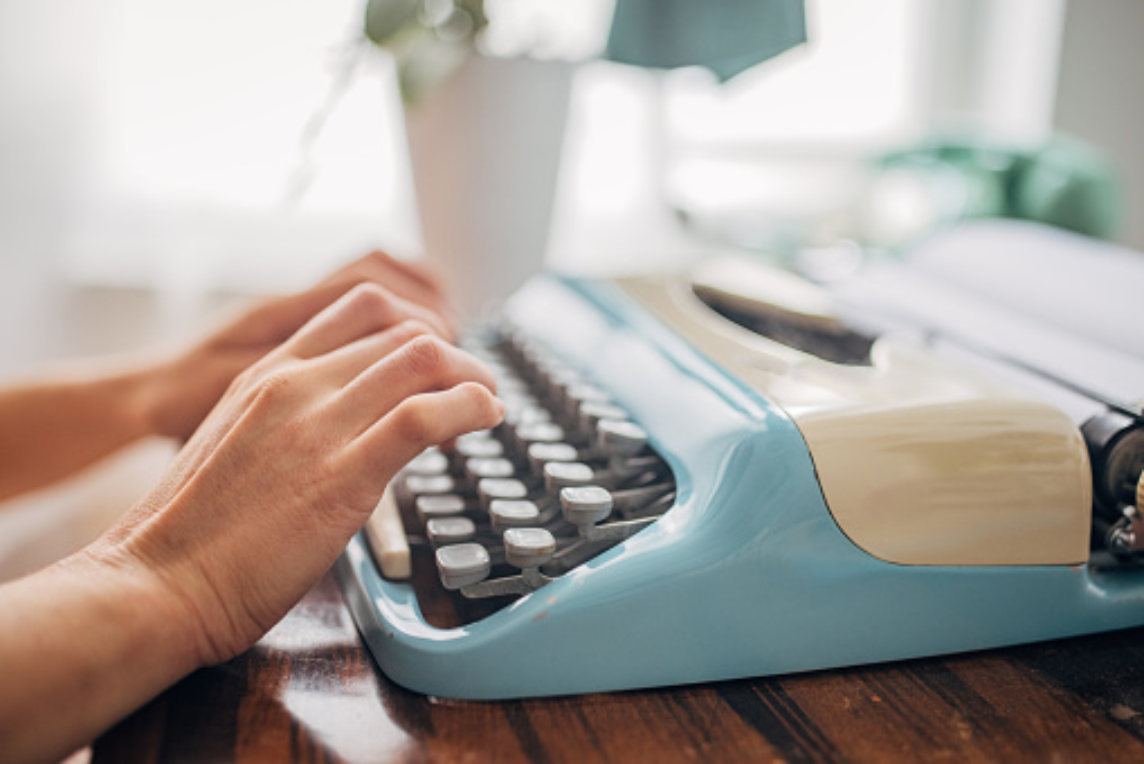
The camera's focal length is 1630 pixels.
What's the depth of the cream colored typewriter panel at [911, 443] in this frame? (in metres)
About 0.459 metres.

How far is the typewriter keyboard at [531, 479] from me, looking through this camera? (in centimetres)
About 51.8 centimetres.

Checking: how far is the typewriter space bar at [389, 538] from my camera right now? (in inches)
About 19.2 inches.

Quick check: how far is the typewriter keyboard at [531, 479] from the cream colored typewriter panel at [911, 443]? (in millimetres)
About 124 millimetres.

